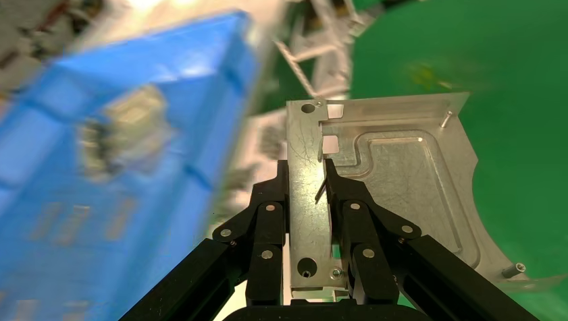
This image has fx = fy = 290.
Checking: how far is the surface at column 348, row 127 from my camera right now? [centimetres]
Looks like 20 cm.
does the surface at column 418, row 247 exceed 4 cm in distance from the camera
yes
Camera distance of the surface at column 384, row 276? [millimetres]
Depth: 82 mm.
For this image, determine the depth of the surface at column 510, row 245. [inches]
The surface at column 510, row 245 sits about 14 in away.
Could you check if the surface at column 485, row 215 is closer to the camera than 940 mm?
yes
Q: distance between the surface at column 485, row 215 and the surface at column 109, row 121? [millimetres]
Approximately 518 mm.
